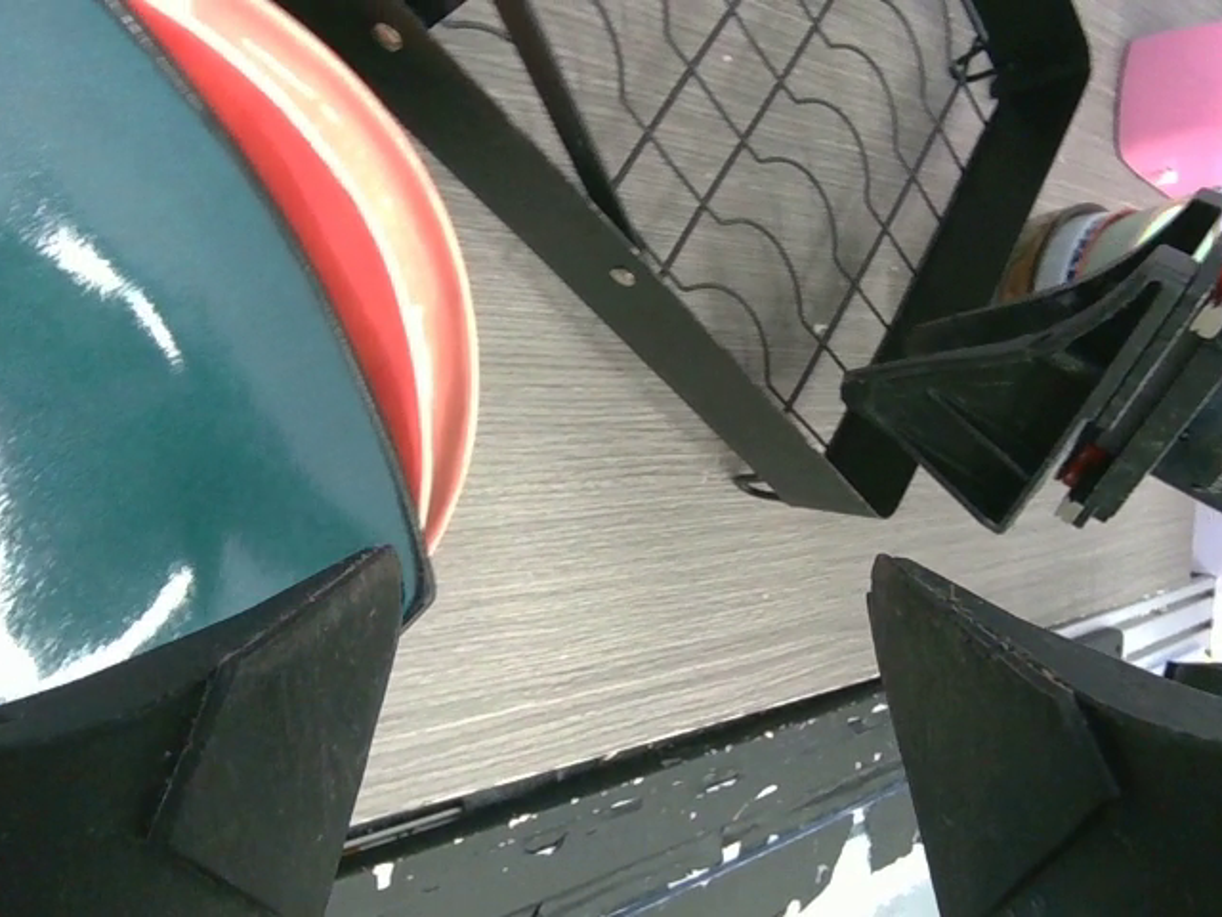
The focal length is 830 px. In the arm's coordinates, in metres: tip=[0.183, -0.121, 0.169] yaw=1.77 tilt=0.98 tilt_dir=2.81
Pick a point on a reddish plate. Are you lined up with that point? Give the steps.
Reddish plate: at (273, 94)
Where the gripper would land if lowered vertically: (434, 510)
Gap right in the picture ≈ -0.038 m
Gap up in the picture ≈ 0.099 m
Picture right, in the arm's axes = (cos(yaw), sin(yaw)) = (cos(1.77), sin(1.77)) = (-0.198, 0.980)
Picture up, in the arm's axes = (-sin(yaw), cos(yaw)) = (-0.980, -0.198)
Move = gap right · picture right + gap up · picture up = -0.038 · (-0.198, 0.980) + 0.099 · (-0.980, -0.198) = (-0.089, -0.057) m
Goal = tip + move = (0.183, -0.121) + (-0.089, -0.057) = (0.094, -0.178) m
Distance to move = √((-0.089)² + (-0.057)²) = 0.106 m
Lined up (within 0.02 m)? 0.106 ≥ 0.02, so no
